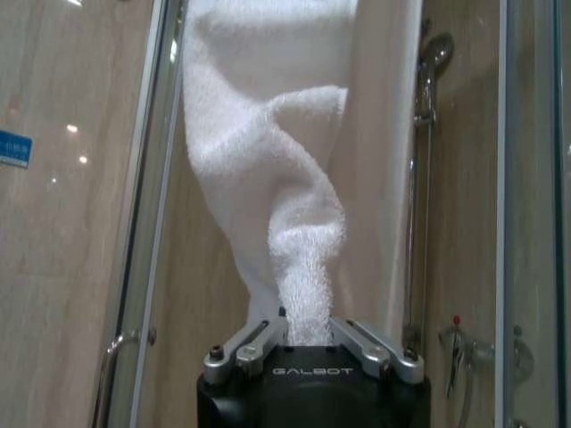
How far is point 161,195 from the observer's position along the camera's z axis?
49.0cm

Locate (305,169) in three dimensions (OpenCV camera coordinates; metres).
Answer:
(0.014, -0.029, 0.218)

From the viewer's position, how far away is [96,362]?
80.6cm

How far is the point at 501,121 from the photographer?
0.375 meters

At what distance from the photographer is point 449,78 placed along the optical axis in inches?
36.55

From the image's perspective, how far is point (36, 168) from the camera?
76.6cm

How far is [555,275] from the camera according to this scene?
0.353m

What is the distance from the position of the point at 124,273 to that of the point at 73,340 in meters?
0.413

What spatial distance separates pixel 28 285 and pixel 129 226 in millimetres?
428

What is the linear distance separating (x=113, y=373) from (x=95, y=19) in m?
0.778

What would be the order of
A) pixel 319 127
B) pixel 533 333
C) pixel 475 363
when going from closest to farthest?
1. pixel 319 127
2. pixel 533 333
3. pixel 475 363

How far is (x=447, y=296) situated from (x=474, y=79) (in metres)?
0.486

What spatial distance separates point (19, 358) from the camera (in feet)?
2.401

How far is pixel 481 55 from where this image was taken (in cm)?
84.4

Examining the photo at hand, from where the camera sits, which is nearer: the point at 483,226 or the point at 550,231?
the point at 550,231

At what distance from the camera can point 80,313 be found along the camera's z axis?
795mm

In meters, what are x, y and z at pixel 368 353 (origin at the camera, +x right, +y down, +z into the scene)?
(0.038, 0.046, 0.136)

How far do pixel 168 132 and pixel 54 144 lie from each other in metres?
0.505

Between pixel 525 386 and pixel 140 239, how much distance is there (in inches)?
23.25

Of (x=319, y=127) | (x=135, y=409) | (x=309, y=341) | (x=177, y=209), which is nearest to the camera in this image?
(x=309, y=341)

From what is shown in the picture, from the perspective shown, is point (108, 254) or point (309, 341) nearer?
point (309, 341)

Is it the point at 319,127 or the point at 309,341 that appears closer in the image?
the point at 309,341

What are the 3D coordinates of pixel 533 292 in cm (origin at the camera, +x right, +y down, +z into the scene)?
(29.9, 6.4, 35.5)
